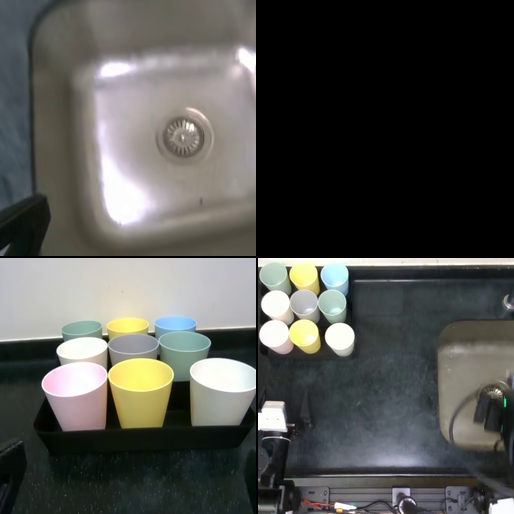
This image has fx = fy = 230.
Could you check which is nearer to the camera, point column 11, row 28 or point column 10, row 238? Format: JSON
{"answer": "point column 10, row 238"}
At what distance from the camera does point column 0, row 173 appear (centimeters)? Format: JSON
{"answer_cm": 27.0}
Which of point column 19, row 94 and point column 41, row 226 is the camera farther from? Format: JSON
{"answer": "point column 19, row 94"}
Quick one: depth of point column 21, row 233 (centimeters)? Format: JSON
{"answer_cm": 8.5}
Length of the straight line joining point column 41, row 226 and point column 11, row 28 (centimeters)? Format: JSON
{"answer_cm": 30.0}
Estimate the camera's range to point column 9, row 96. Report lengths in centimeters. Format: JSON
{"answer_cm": 29.0}
